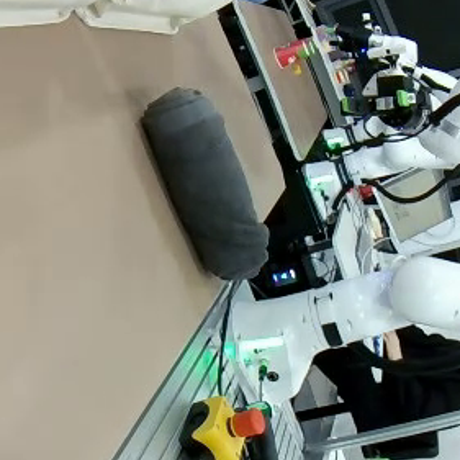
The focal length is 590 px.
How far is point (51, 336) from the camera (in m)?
0.39
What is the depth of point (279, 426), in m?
1.13
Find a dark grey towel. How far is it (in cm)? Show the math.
Location: (203, 175)
Edges: (170, 92), (244, 279)
Span in pixels = sqrt((244 - 170)^2 + (279 - 92)^2) = 201 px
True span: about 21.2 cm
Depth = focal length * true span / span in pixels = 590 * 21.2 / 201 = 62.2 cm
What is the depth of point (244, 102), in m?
1.00
